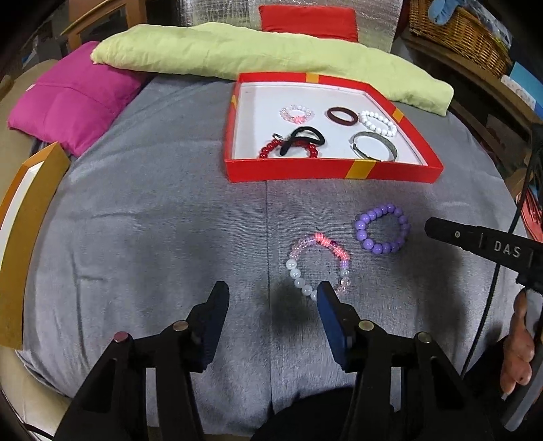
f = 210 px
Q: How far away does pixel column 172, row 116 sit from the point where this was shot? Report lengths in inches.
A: 10.5in
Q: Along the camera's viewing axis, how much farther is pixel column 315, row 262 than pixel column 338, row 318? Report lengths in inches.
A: 3.1in
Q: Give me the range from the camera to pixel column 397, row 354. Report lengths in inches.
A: 2.4in
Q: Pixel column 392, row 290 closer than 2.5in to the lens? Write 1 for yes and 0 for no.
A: 0
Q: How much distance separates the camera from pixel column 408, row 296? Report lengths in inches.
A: 5.8in
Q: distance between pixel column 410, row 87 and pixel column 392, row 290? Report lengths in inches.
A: 19.2in
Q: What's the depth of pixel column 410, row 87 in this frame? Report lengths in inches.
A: 12.5in
